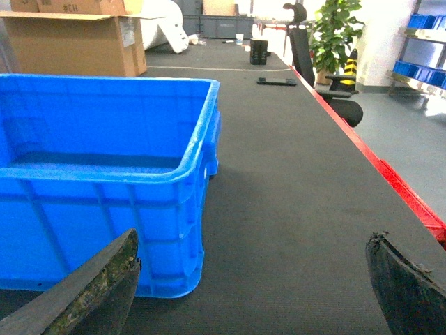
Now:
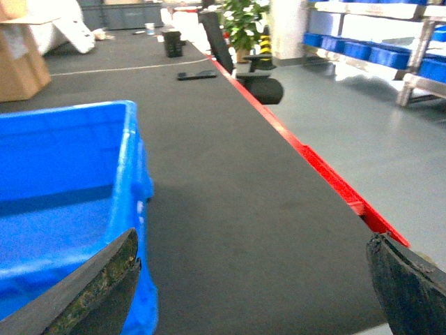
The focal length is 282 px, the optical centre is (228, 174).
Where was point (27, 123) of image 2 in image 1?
[125, 86]
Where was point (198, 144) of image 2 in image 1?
[268, 140]
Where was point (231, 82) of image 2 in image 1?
[310, 92]
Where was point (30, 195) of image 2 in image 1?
[112, 152]
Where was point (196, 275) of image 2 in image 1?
[245, 252]
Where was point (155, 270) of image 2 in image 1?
[206, 238]
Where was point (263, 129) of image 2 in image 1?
[336, 138]
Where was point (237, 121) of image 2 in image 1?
[310, 127]
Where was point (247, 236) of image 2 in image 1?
[302, 230]
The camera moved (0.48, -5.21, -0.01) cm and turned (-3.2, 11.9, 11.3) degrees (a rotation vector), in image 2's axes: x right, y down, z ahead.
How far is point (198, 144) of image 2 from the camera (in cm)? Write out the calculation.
Same point in image 1: (268, 140)
Lens distortion: small
With the camera's turn undone = (268, 140) rotated by (3.2, -11.9, -11.3) degrees = (201, 123)
Shift in y = 123 − 144 = -21 px
Pixels from centre = 123 − 174 = -51 px
Depth = (focal length × move down − pixels from centre × move ahead) ÷ shift = (282 × (-5.21) − (-51) × (-0.01)) ÷ (-21) = (-1469.22 − 0.51) ÷ (-21) = -1469.73 ÷ (-21) = 70.0 cm
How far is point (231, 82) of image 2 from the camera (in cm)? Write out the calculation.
Same point in image 1: (310, 92)
Lens distortion: small
With the camera's turn undone = (310, 92) rotated by (3.2, -11.9, -11.3) degrees = (232, 69)
Shift in y = 69 − 82 = -13 px
Pixels from centre = 69 − 174 = -105 px
Depth = (focal length × move down − pixels from centre × move ahead) ÷ shift = (282 × (-5.21) − (-105) × (-0.01)) ÷ (-13) = (-1469.22 − 1.05) ÷ (-13) = -1470.27 ÷ (-13) = 113.1 cm
